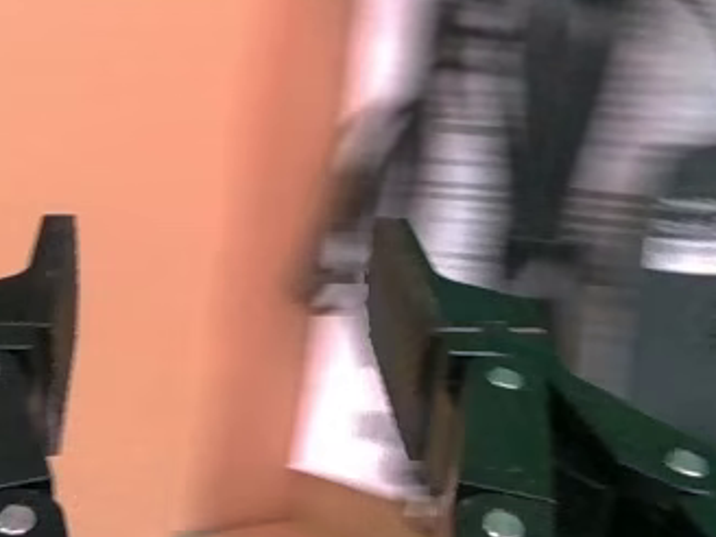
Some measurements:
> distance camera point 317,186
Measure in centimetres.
39.6cm.
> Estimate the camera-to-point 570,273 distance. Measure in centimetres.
32.9cm.
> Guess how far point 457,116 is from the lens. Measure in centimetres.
35.7cm.
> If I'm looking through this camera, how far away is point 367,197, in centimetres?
37.5cm.
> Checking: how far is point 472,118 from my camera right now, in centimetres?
35.3cm.
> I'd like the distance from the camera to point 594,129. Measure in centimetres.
33.4cm.
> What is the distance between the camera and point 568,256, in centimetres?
33.1cm.
